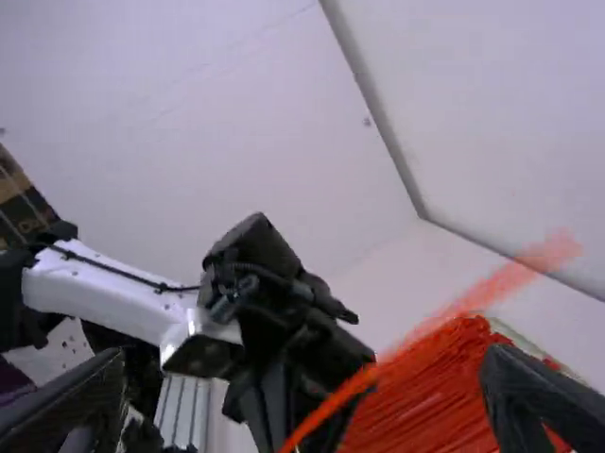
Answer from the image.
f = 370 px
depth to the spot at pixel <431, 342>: 61.4cm
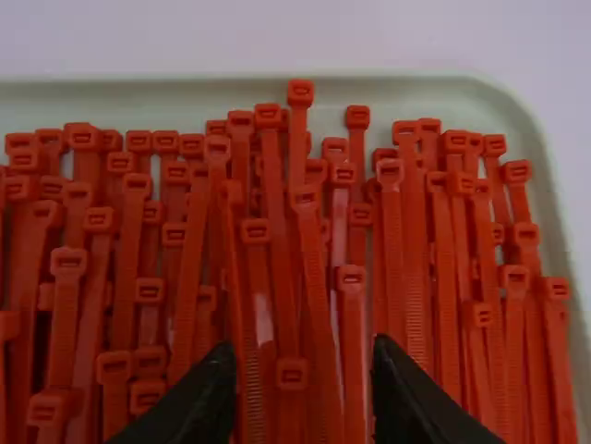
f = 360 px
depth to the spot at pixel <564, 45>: 16.3cm
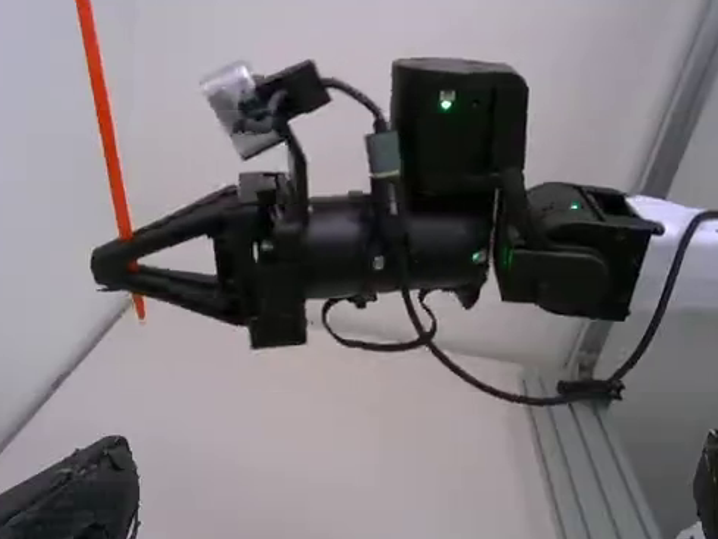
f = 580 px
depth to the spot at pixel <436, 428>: 84.4cm
